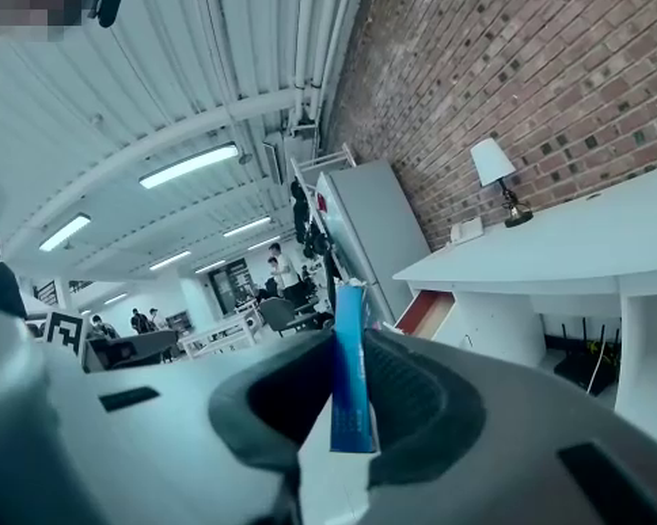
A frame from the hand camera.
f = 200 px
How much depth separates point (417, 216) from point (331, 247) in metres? 0.29 m
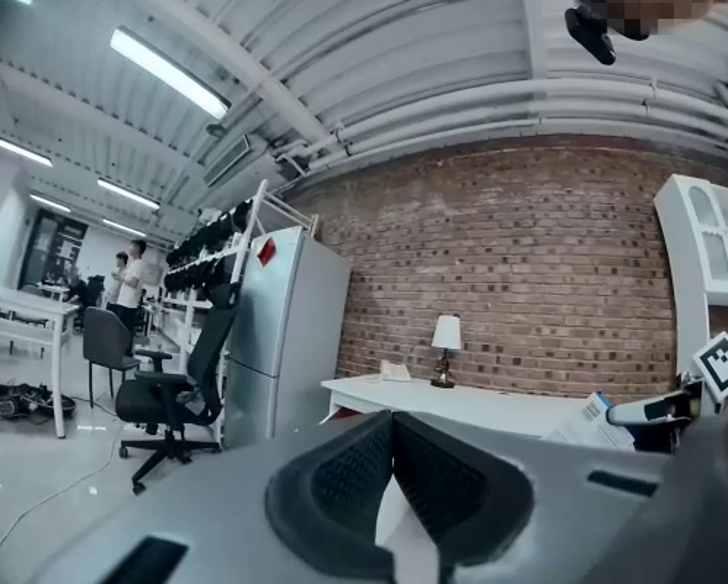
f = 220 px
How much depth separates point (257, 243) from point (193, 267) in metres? 0.49 m
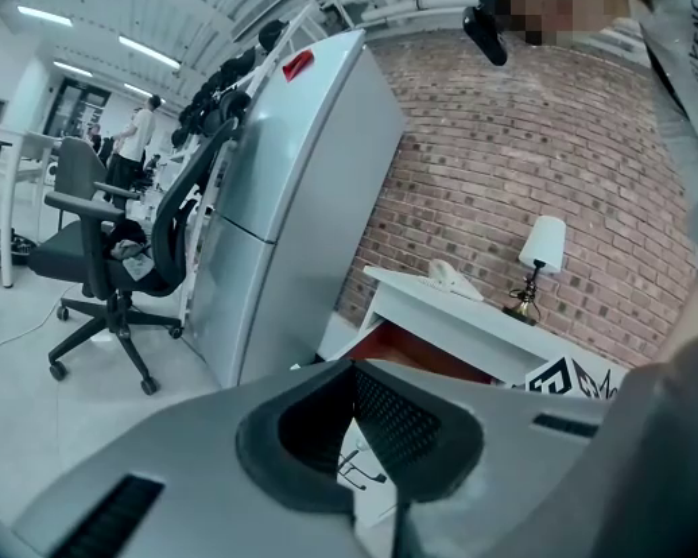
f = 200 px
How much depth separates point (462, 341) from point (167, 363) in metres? 0.36 m
